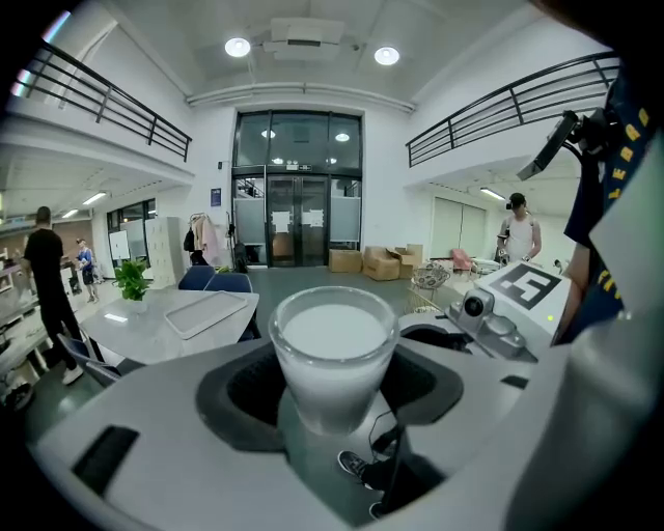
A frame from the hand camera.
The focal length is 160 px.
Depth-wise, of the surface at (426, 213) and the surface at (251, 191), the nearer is the surface at (251, 191).
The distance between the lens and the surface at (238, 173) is 343 cm.
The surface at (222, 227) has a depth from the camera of 337 cm.
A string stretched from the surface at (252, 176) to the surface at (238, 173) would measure 41 cm.
